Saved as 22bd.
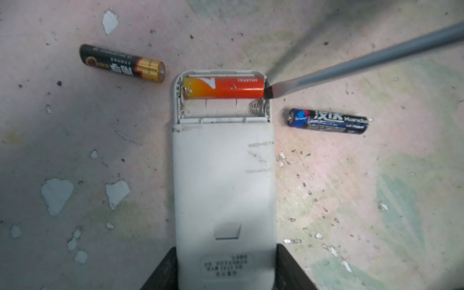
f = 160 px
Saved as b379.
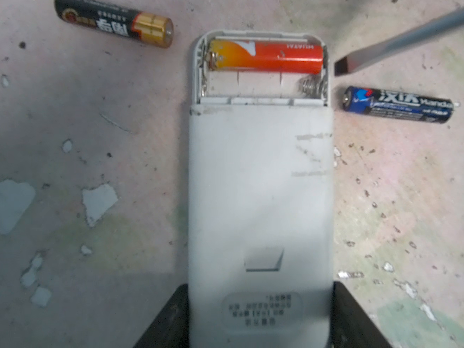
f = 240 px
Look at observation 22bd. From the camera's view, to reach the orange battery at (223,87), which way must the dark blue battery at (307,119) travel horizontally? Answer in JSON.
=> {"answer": "left"}
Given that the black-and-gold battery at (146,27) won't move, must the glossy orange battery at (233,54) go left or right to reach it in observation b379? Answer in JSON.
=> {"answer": "left"}
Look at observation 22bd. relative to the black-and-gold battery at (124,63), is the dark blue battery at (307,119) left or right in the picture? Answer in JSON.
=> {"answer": "right"}
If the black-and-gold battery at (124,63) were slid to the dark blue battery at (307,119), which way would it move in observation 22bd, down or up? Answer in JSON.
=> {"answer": "down"}
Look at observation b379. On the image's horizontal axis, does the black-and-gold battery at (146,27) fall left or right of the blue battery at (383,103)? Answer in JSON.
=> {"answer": "left"}
